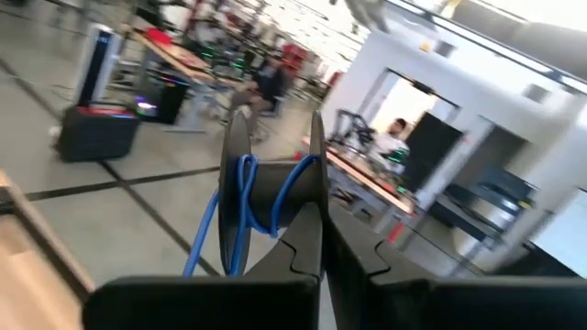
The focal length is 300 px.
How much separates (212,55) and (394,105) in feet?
7.173

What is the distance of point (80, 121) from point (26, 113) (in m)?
0.735

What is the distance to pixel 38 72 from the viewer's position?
113.01 inches

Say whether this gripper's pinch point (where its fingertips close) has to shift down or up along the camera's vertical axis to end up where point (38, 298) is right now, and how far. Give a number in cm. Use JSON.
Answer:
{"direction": "down", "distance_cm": 25.1}

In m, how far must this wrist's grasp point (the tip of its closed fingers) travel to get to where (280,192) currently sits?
0.019

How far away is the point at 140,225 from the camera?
193.9 centimetres

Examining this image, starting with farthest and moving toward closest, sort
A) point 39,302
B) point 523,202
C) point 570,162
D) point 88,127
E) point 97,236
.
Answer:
1. point 570,162
2. point 523,202
3. point 88,127
4. point 97,236
5. point 39,302

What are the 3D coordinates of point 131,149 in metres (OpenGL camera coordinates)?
(-1.409, 0.114, -2.597)

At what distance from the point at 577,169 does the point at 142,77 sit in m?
5.067

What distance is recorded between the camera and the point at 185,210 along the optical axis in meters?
2.287

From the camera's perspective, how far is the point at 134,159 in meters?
2.505

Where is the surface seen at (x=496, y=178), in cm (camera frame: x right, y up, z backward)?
(180.8, -13.6, -259.5)

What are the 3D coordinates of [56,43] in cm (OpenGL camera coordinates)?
(-292.2, 148.1, -364.7)

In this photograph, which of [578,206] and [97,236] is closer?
[97,236]

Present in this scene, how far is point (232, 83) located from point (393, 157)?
2041 mm

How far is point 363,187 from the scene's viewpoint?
120.55 inches

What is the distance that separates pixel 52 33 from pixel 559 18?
5519 millimetres

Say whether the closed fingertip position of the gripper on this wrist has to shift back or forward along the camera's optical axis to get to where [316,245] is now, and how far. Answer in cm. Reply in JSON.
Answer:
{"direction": "back", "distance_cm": 4.0}

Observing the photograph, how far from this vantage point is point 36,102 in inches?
97.15

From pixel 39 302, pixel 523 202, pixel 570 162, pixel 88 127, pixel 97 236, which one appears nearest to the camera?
pixel 39 302

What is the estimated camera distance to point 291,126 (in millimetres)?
5184

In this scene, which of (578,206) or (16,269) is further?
(578,206)

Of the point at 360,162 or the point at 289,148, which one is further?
the point at 289,148

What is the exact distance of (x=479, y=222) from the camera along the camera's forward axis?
8.536 feet

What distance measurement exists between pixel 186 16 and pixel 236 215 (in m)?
3.974

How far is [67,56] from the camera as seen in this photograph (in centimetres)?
349.1

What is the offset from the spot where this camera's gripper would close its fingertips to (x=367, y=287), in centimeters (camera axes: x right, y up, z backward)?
(0.4, -0.6, 5.1)
